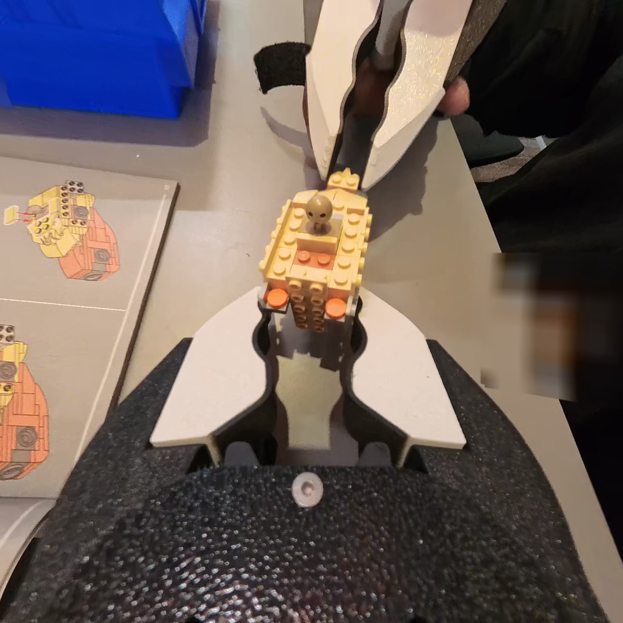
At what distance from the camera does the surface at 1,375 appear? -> Close to 12.6 centimeters.
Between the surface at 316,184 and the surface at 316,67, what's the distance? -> ~7.5 centimeters
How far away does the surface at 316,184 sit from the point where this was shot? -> Approximately 19.9 centimeters.
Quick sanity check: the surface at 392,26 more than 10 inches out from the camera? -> No.
